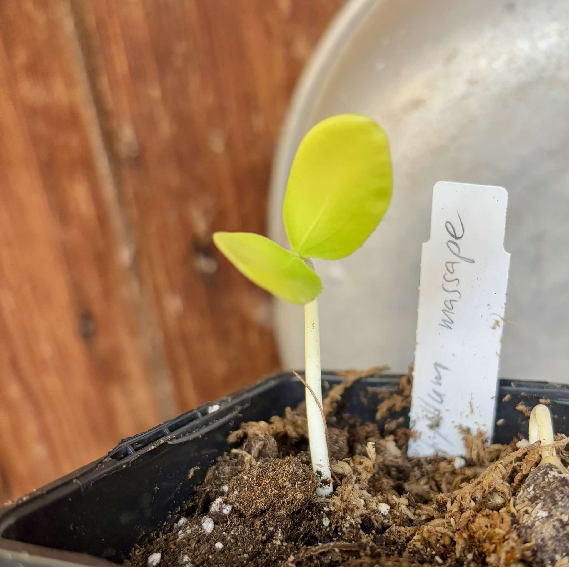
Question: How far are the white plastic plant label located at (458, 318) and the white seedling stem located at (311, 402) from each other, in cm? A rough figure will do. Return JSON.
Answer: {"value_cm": 3}

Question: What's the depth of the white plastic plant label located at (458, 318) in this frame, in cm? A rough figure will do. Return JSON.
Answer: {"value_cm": 12}

